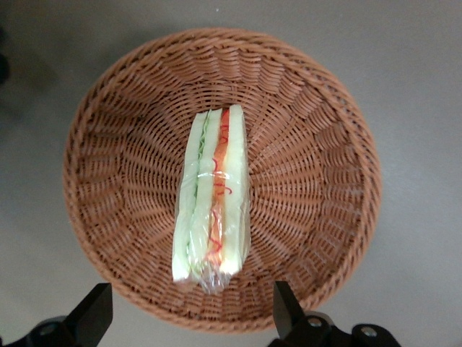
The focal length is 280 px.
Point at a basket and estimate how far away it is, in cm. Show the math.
Location: (325, 138)
Endpoints: (79, 242), (362, 117)
Size in pixels = sqrt((362 - 79)^2 + (242 - 117)^2) = 309 px
Actual size: about 29.0 cm
Distance from the camera = focal length * actual size / size in pixels = 280 * 29.0 / 309 = 26.3 cm
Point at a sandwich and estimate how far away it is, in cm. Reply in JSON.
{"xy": [212, 199], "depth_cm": 21.3}
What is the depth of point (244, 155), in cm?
23.9
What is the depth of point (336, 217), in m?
0.28
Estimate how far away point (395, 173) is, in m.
0.29
